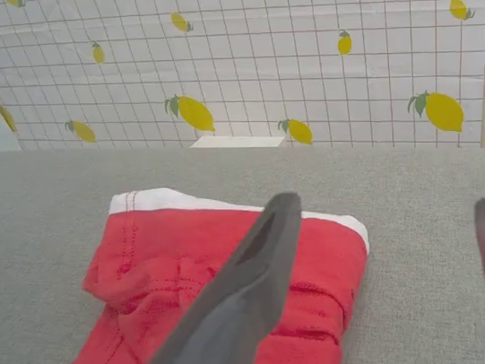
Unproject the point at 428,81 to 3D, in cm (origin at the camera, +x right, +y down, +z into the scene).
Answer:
(37.7, -21.0, 85.4)

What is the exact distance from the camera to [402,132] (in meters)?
0.936

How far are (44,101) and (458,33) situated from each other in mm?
1072

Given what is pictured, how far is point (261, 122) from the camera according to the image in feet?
3.558

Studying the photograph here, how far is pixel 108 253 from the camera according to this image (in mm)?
306

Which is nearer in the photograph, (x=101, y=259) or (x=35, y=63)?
(x=101, y=259)

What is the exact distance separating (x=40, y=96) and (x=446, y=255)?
1.265 m

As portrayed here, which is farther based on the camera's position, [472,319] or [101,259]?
[101,259]

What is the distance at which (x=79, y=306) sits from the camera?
13.07 inches

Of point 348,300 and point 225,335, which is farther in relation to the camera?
point 348,300

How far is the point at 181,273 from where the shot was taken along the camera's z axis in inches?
9.88

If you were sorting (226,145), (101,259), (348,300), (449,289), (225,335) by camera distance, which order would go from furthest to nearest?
(226,145)
(101,259)
(449,289)
(348,300)
(225,335)

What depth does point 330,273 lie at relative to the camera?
0.775 ft

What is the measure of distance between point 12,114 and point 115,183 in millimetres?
1053

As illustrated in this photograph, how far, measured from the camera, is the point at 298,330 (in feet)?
0.709

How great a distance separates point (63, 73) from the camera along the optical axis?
125.3cm

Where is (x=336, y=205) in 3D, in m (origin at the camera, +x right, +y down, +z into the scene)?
(0.076, 0.020, 0.358)

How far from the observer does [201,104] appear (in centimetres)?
113.2

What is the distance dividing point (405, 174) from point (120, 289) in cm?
24.7

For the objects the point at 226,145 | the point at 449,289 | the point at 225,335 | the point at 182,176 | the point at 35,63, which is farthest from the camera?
the point at 35,63

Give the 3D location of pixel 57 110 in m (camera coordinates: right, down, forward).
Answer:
(-0.471, -0.191, 1.333)

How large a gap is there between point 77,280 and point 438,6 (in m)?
0.755

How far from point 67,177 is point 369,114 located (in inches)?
24.93
